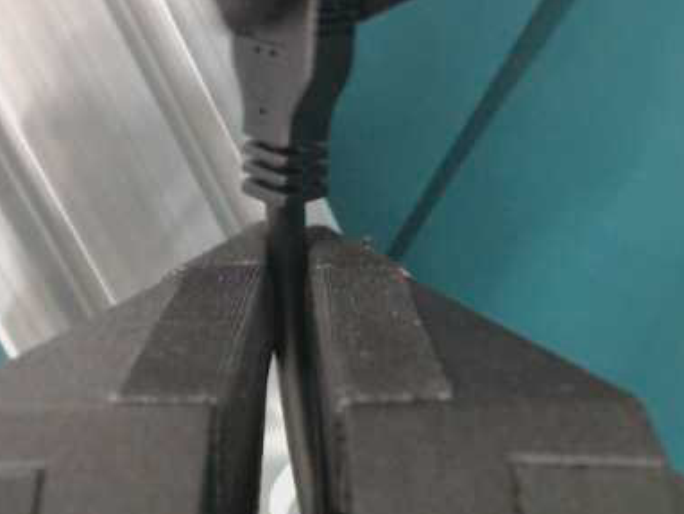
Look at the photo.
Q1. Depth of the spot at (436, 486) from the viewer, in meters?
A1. 0.076 meters

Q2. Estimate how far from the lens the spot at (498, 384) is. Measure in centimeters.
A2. 8.9 centimeters

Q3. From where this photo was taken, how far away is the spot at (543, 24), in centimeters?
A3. 24.4 centimeters

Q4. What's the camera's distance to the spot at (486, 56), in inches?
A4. 9.5 inches

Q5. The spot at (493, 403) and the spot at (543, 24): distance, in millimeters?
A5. 172 millimeters

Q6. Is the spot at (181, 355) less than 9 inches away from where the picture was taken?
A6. yes

